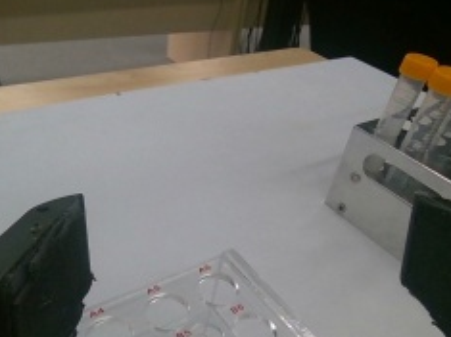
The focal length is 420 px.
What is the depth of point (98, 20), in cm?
150.4
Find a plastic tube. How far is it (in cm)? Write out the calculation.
Position in the image: (417, 67)
Edge pixels: (379, 137), (423, 56)
Span in pixels = √((423 - 379)² + (137 - 56)²) = 92 px
True span ≈ 5.8 cm
Depth = focal length × true span / span in pixels = 420 × 5.8 / 92 = 26.5 cm
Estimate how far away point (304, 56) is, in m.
0.69
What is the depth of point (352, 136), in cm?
30.5
